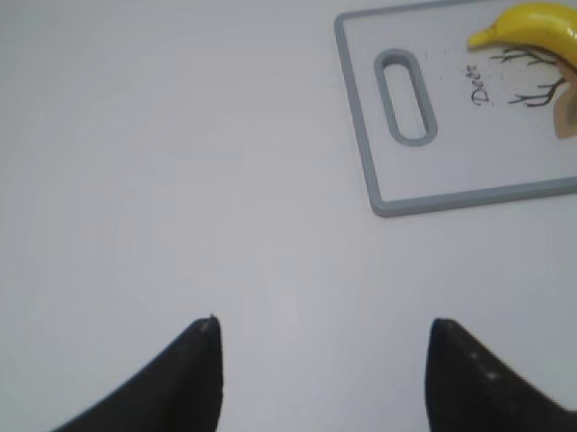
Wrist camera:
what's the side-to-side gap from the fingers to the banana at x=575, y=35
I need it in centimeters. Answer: 21.7 right
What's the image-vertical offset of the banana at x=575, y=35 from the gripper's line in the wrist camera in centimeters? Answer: 6.9 up
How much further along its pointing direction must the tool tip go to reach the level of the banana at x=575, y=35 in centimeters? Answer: 36.4
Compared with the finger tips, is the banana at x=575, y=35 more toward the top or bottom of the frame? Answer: top
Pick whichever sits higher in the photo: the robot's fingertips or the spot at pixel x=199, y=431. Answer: the robot's fingertips
